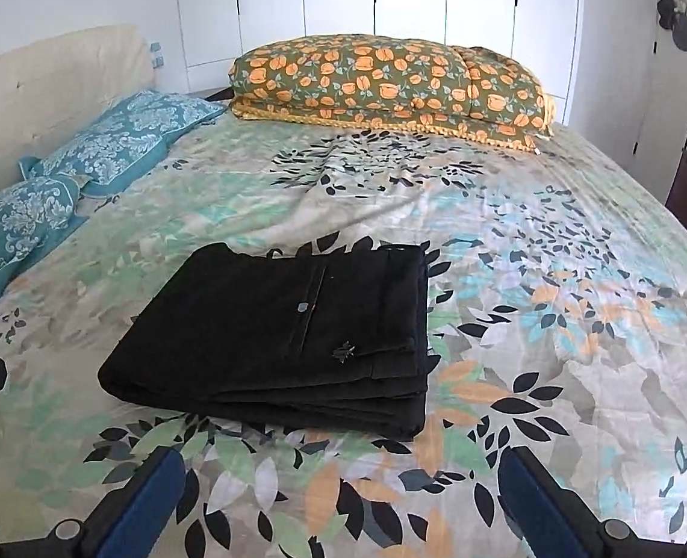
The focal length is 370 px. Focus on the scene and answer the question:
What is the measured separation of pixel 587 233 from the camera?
0.55 m

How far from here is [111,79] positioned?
1.10 metres

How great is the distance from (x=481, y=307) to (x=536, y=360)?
0.09m

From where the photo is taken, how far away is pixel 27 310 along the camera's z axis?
44.8cm

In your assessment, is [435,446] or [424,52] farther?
[424,52]

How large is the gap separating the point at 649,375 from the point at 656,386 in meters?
0.02

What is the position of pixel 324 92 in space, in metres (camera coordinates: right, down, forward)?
(-0.049, -0.521, 0.934)

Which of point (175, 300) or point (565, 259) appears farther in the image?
point (565, 259)

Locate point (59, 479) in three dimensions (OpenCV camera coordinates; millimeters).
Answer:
(-269, 172, 231)

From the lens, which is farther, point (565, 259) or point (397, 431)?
point (565, 259)

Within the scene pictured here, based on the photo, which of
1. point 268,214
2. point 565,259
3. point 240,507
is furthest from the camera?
point 268,214

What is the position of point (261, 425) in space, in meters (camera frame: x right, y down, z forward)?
(-0.072, 0.125, 0.298)

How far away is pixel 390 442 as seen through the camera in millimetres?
278

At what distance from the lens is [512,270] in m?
0.47

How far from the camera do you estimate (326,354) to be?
0.30m

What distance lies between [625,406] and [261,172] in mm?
769

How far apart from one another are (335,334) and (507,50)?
2.21m

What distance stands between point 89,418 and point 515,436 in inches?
16.15

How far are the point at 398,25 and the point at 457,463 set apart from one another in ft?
7.22

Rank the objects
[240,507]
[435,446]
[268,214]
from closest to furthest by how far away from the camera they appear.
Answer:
[240,507] → [435,446] → [268,214]

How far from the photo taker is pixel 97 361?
1.181 feet

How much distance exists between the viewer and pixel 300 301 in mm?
357

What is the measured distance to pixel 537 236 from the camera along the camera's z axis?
1.762ft
